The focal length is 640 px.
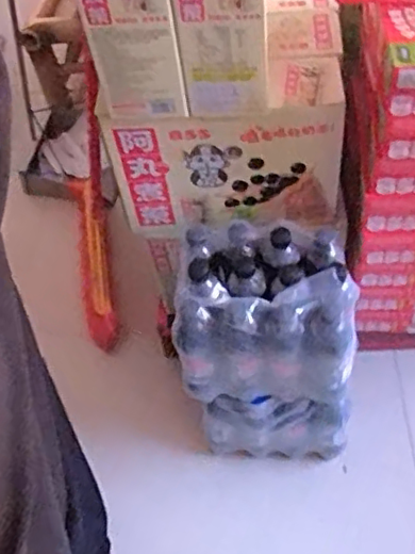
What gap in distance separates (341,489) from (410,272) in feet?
1.448

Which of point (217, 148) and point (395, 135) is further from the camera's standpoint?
point (217, 148)

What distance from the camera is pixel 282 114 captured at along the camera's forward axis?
0.892 m

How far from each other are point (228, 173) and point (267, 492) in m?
0.639

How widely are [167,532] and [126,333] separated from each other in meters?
0.384

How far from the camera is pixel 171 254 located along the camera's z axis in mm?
1173

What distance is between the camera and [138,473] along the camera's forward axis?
131.6cm

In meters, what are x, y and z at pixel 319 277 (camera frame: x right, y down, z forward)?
(0.163, -0.001, 0.917)

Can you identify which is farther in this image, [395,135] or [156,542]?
[156,542]

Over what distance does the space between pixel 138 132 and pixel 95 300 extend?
526 mm

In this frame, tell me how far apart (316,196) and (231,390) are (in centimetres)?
34.3

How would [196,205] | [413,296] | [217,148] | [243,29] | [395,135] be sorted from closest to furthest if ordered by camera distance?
1. [243,29]
2. [395,135]
3. [217,148]
4. [196,205]
5. [413,296]

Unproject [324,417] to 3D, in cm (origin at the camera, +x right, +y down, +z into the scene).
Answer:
(19.9, 23.3, 109.8)

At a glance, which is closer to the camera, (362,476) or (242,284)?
(242,284)

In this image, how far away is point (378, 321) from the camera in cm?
124.6

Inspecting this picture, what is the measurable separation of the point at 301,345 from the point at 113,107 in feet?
1.400

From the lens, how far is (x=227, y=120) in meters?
0.891

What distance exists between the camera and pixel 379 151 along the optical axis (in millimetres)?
876

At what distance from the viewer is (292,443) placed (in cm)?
121.9

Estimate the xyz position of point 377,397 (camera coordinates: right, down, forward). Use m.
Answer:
(0.351, 0.244, 1.319)

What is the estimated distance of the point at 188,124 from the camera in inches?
35.47

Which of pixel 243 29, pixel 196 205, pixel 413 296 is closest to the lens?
pixel 243 29

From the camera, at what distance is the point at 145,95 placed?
33.55 inches
